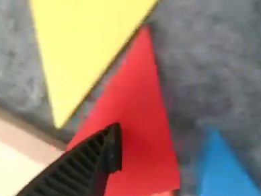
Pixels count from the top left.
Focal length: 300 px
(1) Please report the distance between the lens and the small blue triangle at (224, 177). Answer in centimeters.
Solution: around 13.1 centimeters
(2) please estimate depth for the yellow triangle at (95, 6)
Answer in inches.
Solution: around 4.8 inches
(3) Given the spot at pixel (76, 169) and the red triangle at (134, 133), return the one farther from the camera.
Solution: the red triangle at (134, 133)
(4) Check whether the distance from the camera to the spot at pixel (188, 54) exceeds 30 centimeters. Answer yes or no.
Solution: no
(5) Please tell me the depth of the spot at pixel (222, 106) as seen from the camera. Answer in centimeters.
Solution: around 13.3 centimeters
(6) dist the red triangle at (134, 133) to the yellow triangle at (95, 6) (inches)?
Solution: around 2.2 inches
